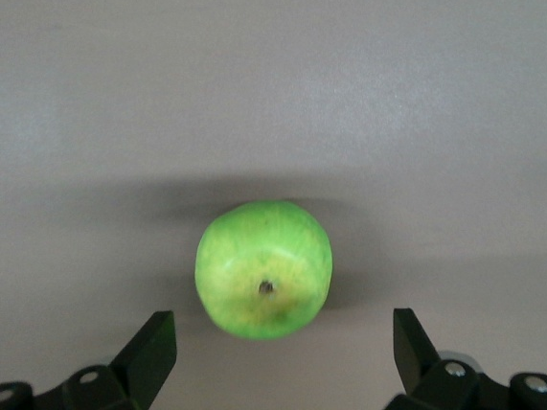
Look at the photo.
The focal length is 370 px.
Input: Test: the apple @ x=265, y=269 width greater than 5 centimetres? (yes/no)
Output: yes
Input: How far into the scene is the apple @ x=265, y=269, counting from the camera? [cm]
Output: 18.8
